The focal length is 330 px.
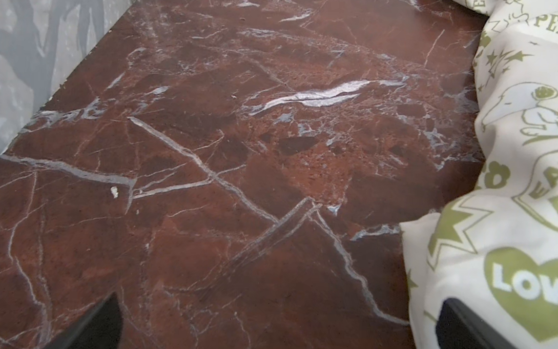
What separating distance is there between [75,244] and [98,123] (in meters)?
0.092

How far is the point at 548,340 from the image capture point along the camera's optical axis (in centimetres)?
10.7

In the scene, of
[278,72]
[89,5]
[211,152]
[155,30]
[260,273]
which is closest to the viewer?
[260,273]

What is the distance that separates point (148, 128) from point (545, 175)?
0.232 metres

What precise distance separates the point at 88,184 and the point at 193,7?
0.213 m

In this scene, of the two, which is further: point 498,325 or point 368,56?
point 368,56

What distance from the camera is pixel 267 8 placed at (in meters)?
0.327

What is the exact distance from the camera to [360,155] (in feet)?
0.719

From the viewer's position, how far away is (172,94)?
0.853ft

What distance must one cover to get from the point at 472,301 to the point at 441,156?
121 mm

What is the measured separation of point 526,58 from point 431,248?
0.510ft

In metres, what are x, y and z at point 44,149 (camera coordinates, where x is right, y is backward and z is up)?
(-0.168, -0.234, 0.018)

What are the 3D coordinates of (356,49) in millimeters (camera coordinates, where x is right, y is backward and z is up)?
(69, -283, 106)

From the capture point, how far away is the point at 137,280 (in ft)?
0.596

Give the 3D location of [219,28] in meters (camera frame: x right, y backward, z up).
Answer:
(-0.059, -0.309, 0.136)

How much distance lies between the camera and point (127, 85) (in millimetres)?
268

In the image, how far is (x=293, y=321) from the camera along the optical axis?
168 millimetres

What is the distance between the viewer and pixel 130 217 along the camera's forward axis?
0.202 metres

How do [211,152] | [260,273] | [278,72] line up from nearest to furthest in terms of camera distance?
1. [260,273]
2. [211,152]
3. [278,72]

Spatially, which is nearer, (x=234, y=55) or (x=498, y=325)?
(x=498, y=325)

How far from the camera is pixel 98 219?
202 mm

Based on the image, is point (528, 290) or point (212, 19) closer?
point (528, 290)

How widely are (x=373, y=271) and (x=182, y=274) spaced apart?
0.101 m
